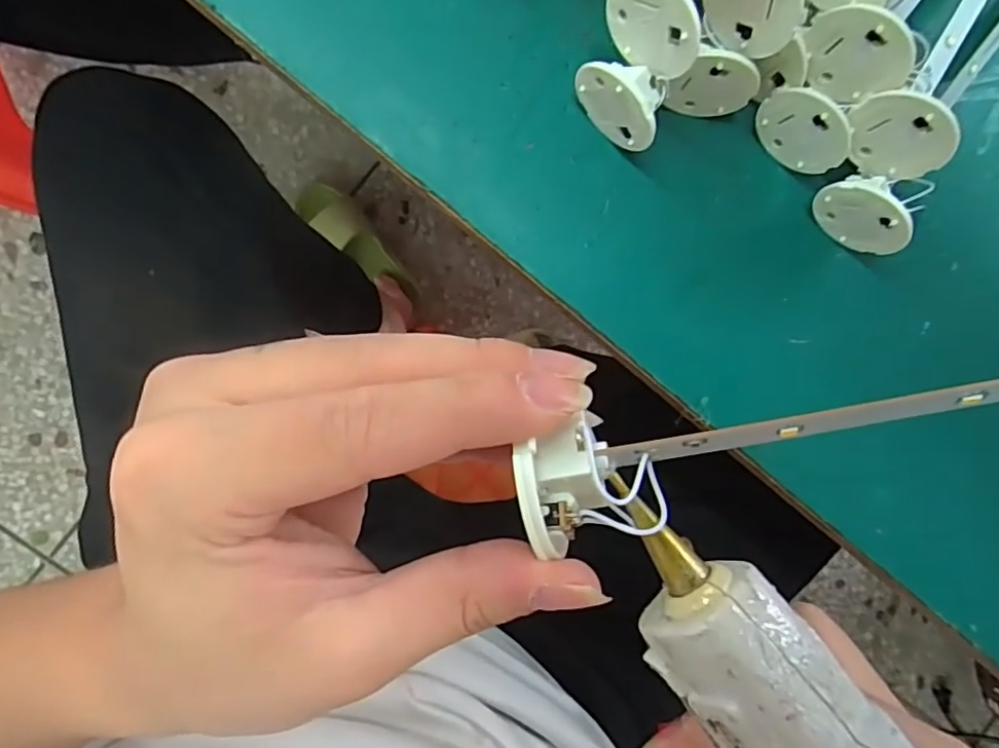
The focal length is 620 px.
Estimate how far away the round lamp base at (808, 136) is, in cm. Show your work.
Edge pixels: (754, 129), (850, 129)
Physical size ≈ 3.9 cm
Size in the image = 850 − 754 = 96 px
Depth = focal length × physical size / size in the image = 620 × 3.9 / 96 = 25.2 cm
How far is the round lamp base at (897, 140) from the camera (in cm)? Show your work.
Edge pixels: (850, 134), (960, 134)
Physical size ≈ 4.1 cm
Size in the image = 960 − 850 = 110 px
Depth = focal length × physical size / size in the image = 620 × 4.1 / 110 = 23.1 cm
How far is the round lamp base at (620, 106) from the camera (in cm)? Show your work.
Edge pixels: (574, 87), (666, 87)
Physical size ≈ 3.6 cm
Size in the image = 666 − 574 = 92 px
Depth = focal length × physical size / size in the image = 620 × 3.6 / 92 = 24.3 cm
